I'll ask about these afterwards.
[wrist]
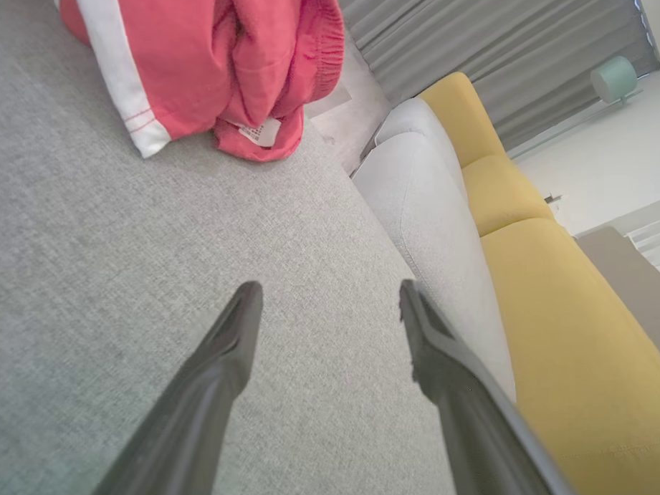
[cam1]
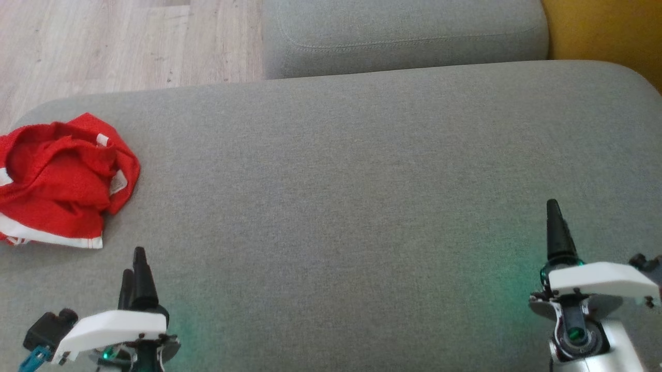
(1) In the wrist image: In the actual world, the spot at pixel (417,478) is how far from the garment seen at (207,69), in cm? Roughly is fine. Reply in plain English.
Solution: Looks like 27 centimetres.
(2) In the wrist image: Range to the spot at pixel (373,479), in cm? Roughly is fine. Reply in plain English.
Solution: Maybe 19 centimetres.
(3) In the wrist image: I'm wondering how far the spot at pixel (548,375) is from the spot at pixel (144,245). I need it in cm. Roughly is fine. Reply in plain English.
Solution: 100 centimetres or so.
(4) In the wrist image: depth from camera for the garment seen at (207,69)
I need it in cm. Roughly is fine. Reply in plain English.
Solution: 16 centimetres, roughly.
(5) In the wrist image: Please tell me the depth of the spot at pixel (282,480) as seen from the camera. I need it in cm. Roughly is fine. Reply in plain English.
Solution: 15 centimetres, roughly.
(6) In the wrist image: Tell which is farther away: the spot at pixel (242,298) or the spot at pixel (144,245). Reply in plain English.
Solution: Farther: the spot at pixel (144,245)
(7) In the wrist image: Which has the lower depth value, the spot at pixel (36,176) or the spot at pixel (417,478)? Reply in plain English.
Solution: The spot at pixel (36,176), by the look of it.
